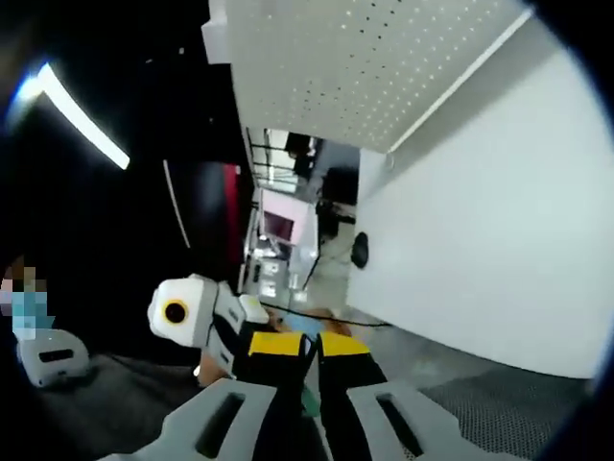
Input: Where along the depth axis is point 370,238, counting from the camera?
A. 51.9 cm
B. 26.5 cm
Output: A.
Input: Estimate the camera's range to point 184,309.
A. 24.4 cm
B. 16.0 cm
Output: B.
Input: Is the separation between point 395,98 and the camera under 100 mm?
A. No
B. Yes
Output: A.
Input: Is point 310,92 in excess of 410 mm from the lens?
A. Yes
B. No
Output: B.
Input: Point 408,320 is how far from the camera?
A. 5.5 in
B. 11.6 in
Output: B.
